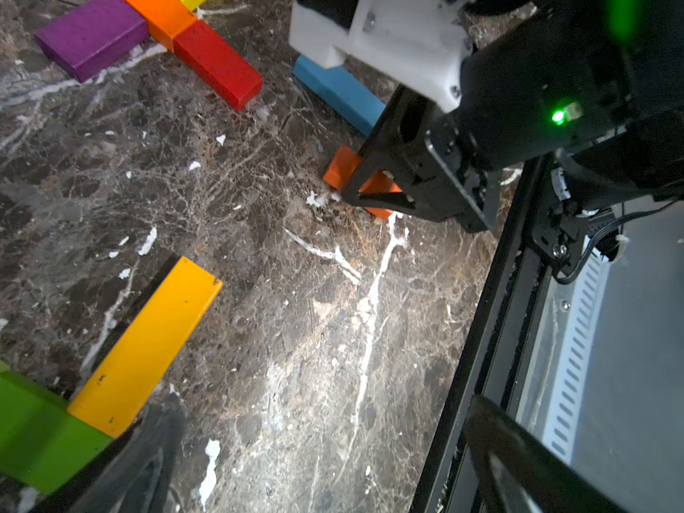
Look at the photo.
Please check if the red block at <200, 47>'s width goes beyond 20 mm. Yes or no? yes
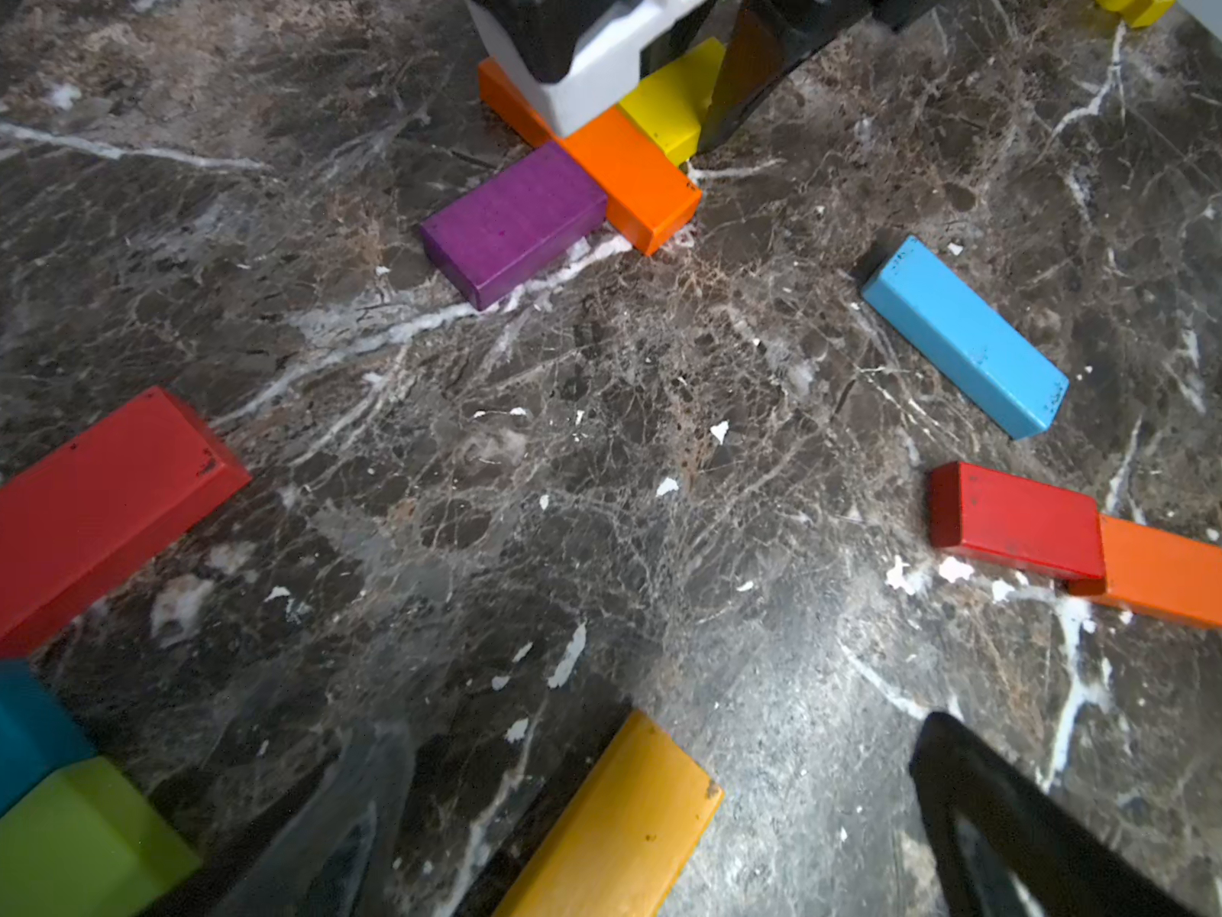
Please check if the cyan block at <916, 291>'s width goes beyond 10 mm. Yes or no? yes
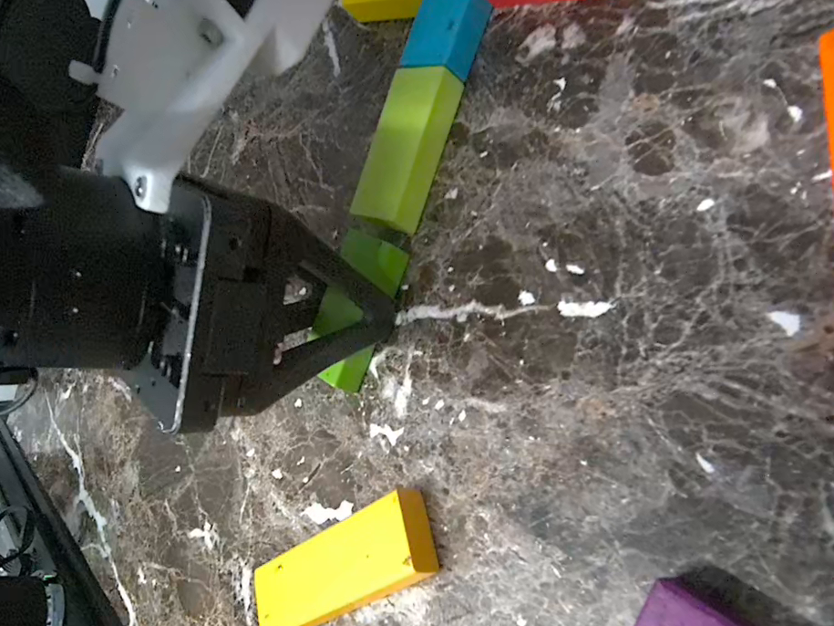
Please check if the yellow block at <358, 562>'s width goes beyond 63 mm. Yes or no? no
